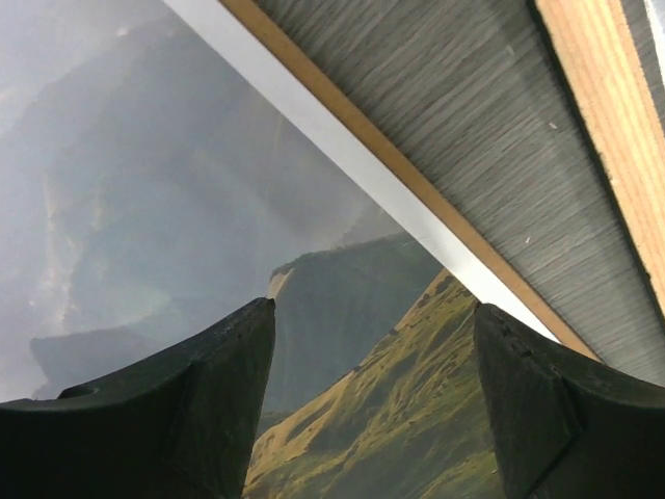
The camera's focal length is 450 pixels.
<question>I need the approach-axis distance from the fingertips to the pane near 145,205.
A. 9 centimeters
B. 4 centimeters
C. 2 centimeters</question>
<answer>B</answer>
<question>What's the left-right separation from the fingertips to the pane near 145,205?
A. 9 centimeters left
B. 9 centimeters right</question>
<answer>A</answer>
